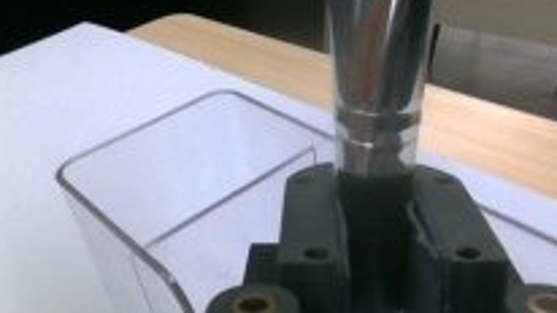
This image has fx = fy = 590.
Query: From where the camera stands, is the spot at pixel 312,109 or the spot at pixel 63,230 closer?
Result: the spot at pixel 63,230
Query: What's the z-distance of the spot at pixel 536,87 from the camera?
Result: 164.9 centimetres
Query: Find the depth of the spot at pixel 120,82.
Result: 44.3 centimetres
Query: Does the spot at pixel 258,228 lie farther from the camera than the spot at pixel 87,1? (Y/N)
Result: N
